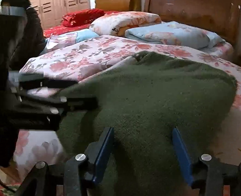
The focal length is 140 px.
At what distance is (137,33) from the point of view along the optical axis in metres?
1.024

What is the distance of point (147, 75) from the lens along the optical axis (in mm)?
200

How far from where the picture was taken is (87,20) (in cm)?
226.2

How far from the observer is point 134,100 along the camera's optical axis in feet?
0.525

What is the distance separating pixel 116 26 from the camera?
114.0cm

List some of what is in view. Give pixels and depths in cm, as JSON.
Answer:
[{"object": "wooden headboard", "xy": [194, 8], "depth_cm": 134.1}]

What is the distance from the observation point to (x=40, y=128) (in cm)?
11.3

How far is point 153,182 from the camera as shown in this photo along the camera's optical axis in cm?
9.6

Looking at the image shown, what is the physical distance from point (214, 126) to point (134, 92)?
4.06 inches

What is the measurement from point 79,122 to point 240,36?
6.035 ft

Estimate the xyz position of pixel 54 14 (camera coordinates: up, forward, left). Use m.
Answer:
(2.333, 3.255, 2.017)

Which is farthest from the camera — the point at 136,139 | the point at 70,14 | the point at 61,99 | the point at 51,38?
the point at 70,14

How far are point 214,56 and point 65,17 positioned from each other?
9.064 ft

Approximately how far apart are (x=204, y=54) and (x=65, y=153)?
19.17 inches

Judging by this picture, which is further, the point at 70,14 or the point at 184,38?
the point at 70,14

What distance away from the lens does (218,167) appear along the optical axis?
0.181 ft

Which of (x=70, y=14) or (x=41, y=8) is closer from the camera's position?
(x=70, y=14)

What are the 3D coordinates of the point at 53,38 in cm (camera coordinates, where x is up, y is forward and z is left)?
(54.1, 114.9, 65.7)
